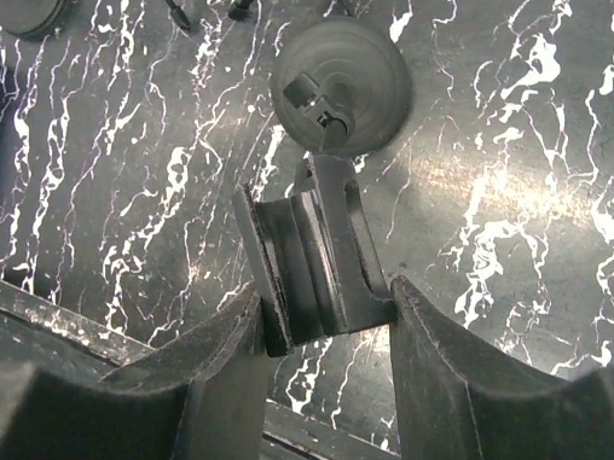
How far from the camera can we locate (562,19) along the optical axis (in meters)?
0.364

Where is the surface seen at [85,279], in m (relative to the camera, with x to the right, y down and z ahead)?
(-0.236, 0.053, 0.521)

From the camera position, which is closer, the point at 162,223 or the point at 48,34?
the point at 162,223

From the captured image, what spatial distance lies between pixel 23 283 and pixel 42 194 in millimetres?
102

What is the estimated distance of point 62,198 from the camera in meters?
0.535

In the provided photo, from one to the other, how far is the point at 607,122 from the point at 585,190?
0.181 ft

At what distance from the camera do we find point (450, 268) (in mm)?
390

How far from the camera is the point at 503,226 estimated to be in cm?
37.6

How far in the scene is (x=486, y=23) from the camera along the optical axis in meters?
0.385

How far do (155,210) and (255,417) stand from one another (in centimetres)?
41.9

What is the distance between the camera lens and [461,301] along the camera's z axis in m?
0.386

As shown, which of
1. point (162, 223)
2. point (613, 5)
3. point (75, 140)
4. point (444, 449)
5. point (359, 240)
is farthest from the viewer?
point (75, 140)

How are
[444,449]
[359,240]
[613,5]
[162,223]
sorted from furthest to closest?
[162,223] → [613,5] → [359,240] → [444,449]

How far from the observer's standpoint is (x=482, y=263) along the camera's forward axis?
0.381 meters

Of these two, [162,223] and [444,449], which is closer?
[444,449]

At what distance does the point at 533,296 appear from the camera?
366 millimetres

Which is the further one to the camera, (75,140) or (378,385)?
(75,140)

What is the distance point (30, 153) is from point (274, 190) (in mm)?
306

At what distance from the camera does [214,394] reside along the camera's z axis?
73 mm

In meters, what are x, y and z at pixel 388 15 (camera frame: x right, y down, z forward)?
(0.073, -0.192, 0.414)

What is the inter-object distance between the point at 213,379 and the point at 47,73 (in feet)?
1.922

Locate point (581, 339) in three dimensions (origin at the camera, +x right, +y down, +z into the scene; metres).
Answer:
(0.213, 0.085, 0.353)

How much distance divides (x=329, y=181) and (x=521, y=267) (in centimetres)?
28.8
